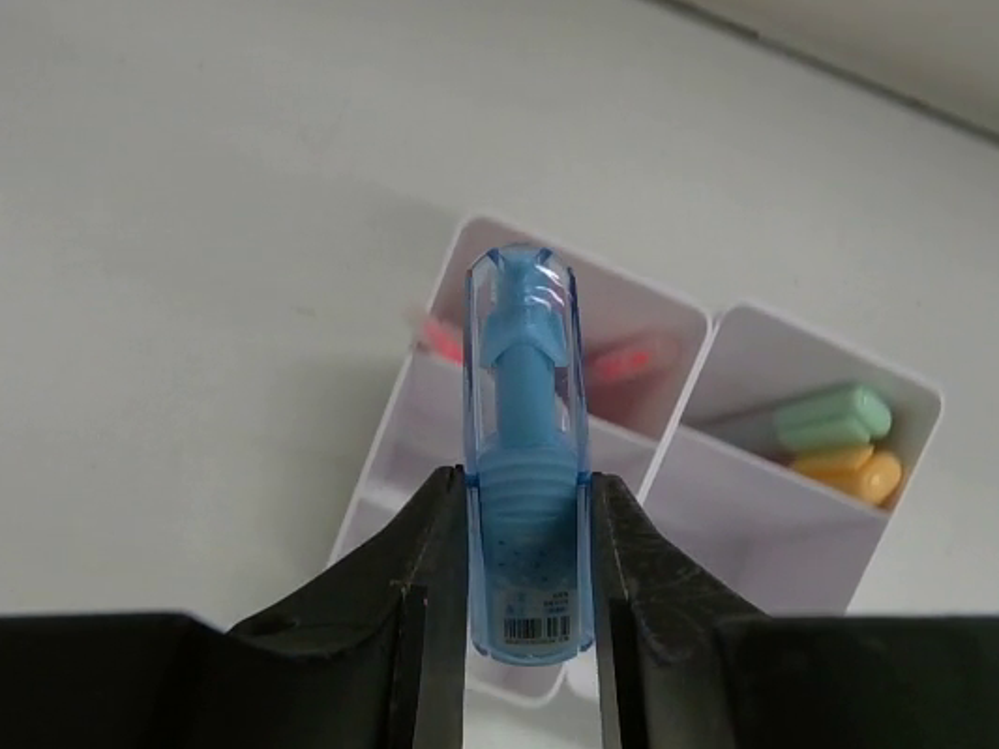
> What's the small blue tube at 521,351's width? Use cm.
about 2.2cm
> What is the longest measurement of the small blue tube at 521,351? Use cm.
about 7.5cm
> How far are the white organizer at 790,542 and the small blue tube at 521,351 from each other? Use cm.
about 24.1cm
